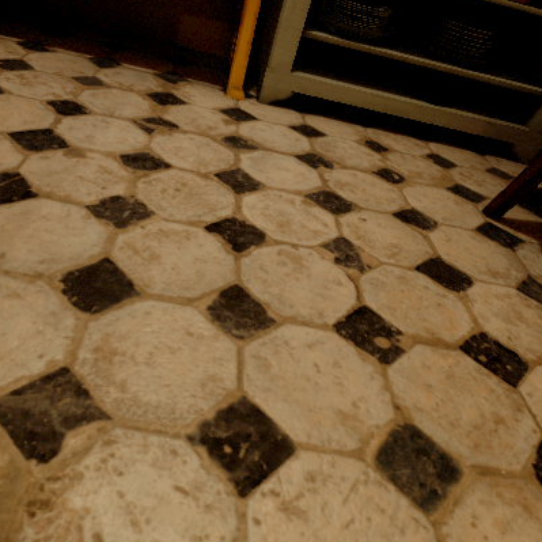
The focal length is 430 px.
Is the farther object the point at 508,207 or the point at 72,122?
the point at 508,207

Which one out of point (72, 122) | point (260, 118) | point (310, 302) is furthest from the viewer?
point (260, 118)

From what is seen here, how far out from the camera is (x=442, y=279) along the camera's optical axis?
3.85 feet

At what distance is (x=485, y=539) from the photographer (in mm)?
620

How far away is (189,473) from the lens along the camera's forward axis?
0.56 meters

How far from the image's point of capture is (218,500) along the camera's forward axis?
542 mm

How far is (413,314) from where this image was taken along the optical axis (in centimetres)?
101

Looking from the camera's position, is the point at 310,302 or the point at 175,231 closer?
the point at 310,302

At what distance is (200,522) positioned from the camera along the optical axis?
0.51m

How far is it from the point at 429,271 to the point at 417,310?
7.7 inches

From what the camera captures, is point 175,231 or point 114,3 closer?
point 175,231

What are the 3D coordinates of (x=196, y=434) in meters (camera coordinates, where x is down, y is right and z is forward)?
(0.24, -0.11, 0.61)

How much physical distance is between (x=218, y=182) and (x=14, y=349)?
77 cm

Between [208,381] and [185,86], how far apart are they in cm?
152

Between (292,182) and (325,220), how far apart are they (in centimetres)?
21

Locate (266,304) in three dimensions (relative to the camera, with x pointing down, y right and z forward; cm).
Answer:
(7, -1, 89)

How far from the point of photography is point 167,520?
0.50 meters

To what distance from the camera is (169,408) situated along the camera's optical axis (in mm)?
630

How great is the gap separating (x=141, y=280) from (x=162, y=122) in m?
0.84

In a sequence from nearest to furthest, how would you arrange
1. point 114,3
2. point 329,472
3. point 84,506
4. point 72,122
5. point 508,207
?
point 84,506 → point 329,472 → point 72,122 → point 508,207 → point 114,3

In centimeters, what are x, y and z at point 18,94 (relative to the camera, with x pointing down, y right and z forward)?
(-56, -81, 137)

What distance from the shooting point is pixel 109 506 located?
0.49 m

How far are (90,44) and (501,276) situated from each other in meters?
1.90
